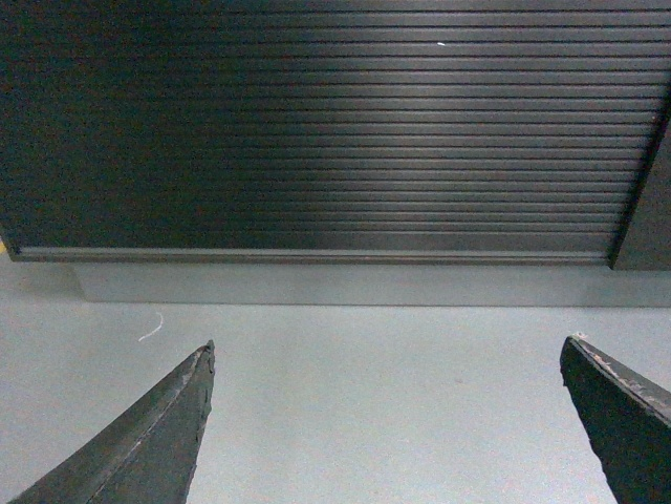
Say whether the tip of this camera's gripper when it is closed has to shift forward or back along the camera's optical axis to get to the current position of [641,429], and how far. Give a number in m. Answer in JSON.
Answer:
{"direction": "back", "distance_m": 0.029}

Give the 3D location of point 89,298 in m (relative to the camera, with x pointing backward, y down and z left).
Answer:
(-1.088, 0.100, 0.661)

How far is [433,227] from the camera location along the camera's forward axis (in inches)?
34.97

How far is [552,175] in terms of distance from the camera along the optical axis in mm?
832

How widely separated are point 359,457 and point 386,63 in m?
0.68

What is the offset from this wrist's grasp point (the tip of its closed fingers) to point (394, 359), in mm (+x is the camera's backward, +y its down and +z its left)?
(-797, 189, -100)

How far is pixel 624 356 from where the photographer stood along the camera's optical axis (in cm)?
88.6

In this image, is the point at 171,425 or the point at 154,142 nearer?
the point at 171,425

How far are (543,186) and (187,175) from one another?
0.72m

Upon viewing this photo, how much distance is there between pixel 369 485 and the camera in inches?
26.10

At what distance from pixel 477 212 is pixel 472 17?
35.7 centimetres

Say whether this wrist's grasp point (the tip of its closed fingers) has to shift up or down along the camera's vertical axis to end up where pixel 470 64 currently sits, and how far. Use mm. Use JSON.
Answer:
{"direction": "up", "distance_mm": 365}

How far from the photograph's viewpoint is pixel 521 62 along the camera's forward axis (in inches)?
28.86

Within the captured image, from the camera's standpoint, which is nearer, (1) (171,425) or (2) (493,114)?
(1) (171,425)

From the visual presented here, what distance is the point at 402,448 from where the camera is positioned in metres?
0.72

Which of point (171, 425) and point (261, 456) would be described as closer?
point (171, 425)

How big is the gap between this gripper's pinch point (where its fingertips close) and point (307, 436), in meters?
0.70

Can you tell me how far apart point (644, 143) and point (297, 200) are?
0.67 m

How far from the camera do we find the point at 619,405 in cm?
7.6

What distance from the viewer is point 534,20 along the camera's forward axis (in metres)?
0.70

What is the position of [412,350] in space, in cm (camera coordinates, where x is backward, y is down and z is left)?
(-92.4, 19.7, -15.1)

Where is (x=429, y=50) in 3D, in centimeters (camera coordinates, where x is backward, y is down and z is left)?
(-72.4, -36.2, -14.8)

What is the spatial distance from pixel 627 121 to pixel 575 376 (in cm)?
87.9

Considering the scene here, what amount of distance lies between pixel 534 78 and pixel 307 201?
0.48m

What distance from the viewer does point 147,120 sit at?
795 mm
